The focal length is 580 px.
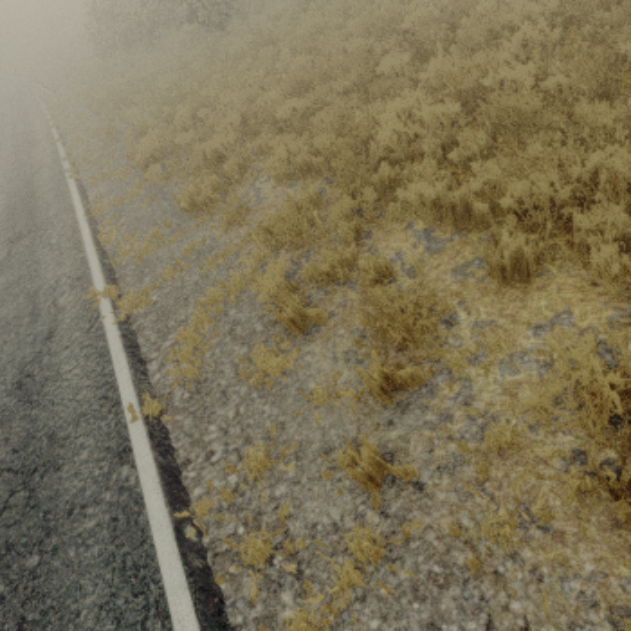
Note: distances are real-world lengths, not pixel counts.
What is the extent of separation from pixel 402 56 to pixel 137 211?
546 centimetres

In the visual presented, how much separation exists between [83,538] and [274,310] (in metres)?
2.74

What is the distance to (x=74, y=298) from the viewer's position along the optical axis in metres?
8.66

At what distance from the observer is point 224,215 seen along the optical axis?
26.6ft

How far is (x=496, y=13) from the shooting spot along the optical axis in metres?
7.59

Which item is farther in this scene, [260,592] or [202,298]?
[202,298]

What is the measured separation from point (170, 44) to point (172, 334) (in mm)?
18945

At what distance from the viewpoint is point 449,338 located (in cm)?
492

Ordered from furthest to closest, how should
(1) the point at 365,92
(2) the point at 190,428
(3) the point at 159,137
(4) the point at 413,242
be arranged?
(3) the point at 159,137 → (1) the point at 365,92 → (4) the point at 413,242 → (2) the point at 190,428

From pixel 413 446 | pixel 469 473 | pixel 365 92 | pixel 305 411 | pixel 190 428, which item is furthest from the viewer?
pixel 365 92

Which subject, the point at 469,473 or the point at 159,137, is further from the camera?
the point at 159,137

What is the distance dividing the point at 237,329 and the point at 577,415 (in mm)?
3422

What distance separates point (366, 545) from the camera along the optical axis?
157 inches

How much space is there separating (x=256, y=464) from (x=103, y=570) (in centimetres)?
146

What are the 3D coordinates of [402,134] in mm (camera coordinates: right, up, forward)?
(1054, 2254, 7097)

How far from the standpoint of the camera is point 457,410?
14.6 feet

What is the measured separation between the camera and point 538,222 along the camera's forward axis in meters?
5.40

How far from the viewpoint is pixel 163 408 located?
5983 mm

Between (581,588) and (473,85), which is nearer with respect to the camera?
(581,588)

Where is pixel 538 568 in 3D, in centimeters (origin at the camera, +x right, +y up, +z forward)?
(114, -131, 359)

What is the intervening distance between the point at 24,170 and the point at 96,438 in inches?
638

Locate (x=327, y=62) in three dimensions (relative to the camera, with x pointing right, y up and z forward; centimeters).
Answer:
(22, 468, 1020)

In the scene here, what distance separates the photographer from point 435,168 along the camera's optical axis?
6.34 meters
